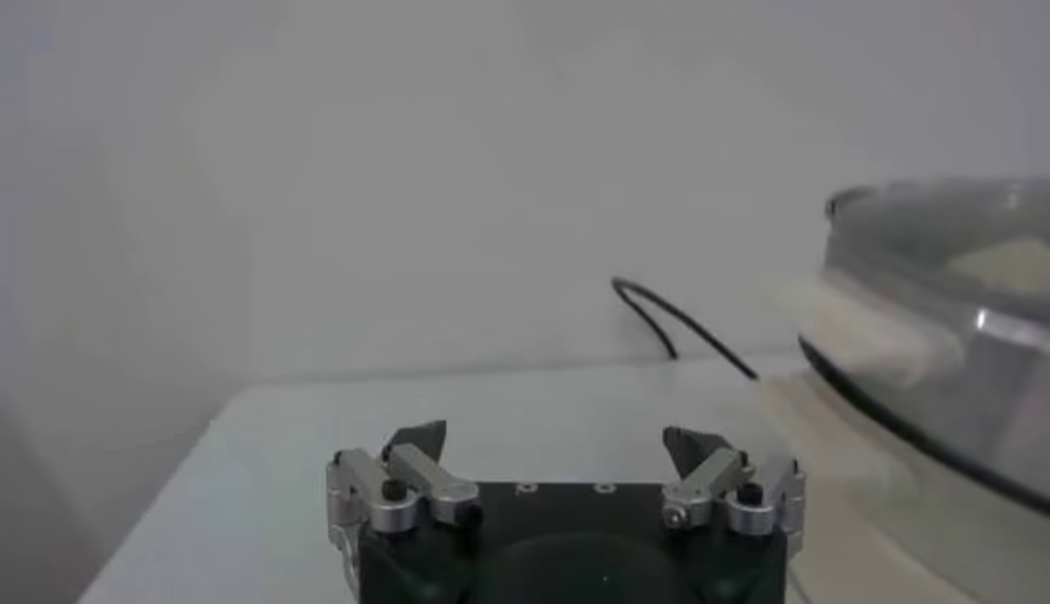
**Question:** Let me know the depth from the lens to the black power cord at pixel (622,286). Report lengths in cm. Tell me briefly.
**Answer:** Roughly 50.6 cm from the viewpoint.

